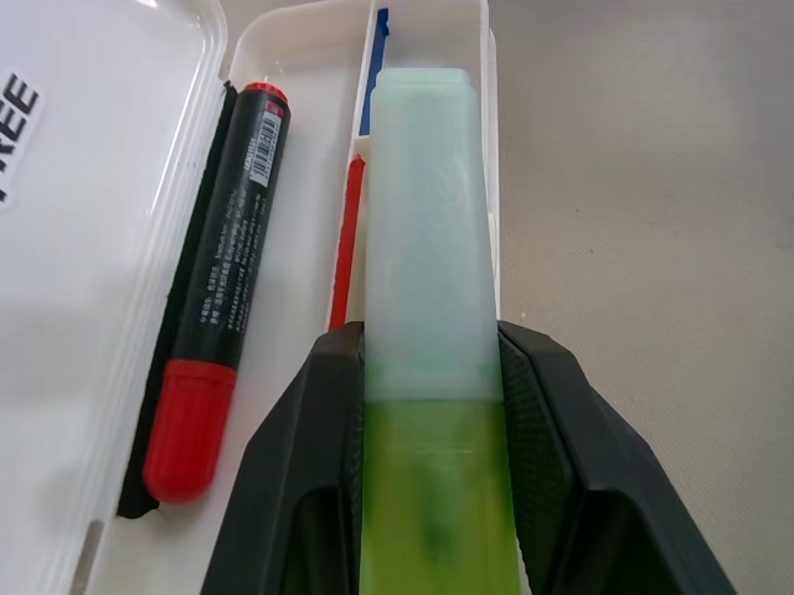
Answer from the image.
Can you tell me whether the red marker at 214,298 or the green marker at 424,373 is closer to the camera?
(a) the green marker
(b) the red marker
a
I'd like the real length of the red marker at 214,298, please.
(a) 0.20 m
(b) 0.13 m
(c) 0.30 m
b
